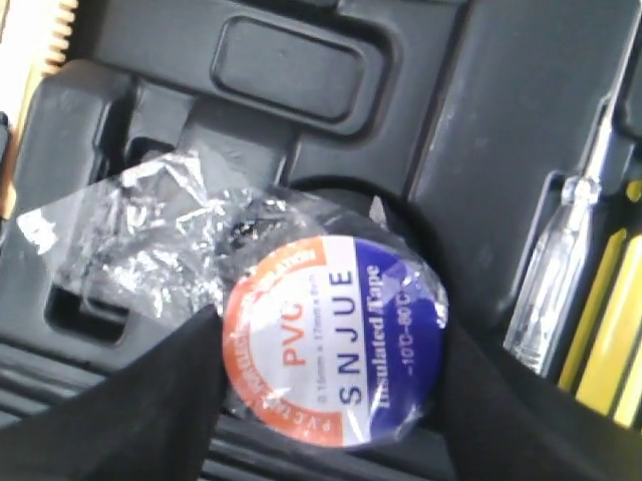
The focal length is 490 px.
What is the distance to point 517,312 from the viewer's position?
0.131m

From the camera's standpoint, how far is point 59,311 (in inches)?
5.25

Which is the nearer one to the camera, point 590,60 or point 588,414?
point 588,414

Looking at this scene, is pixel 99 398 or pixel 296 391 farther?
pixel 296 391

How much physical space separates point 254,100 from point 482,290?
0.081 meters

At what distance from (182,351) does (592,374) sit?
10.7 cm

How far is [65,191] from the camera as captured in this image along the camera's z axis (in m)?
0.130

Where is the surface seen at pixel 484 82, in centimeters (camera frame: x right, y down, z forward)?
(4.2, -3.6, 12.8)

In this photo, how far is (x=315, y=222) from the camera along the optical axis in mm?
109

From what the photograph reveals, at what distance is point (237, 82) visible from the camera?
139 mm

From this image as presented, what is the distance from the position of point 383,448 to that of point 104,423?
0.274 ft

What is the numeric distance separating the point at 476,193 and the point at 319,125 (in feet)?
0.153

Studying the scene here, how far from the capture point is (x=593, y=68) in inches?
5.05

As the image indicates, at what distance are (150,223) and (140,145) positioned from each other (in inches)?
1.11

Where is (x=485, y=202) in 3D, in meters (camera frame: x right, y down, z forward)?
(0.043, -0.005, 0.128)

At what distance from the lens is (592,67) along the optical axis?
128mm

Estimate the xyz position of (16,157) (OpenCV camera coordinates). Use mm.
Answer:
(-80, -17, 133)

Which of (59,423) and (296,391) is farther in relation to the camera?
(296,391)

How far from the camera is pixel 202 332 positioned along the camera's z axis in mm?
99

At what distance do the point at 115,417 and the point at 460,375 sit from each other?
68 mm

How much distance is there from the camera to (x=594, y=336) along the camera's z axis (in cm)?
13.3
